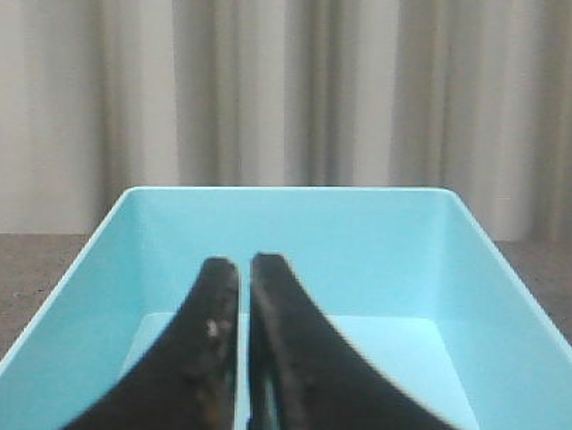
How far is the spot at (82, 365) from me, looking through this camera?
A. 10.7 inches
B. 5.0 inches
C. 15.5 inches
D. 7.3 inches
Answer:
C. 15.5 inches
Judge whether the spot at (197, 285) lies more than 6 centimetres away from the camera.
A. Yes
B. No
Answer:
A. Yes
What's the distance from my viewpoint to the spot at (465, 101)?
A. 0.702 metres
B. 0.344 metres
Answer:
A. 0.702 metres
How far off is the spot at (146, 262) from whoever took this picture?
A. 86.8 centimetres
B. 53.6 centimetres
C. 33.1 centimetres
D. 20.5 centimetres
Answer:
B. 53.6 centimetres
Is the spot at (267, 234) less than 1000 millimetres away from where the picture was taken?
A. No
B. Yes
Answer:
B. Yes
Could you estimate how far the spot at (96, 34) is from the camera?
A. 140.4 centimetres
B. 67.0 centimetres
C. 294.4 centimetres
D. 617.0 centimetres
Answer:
B. 67.0 centimetres
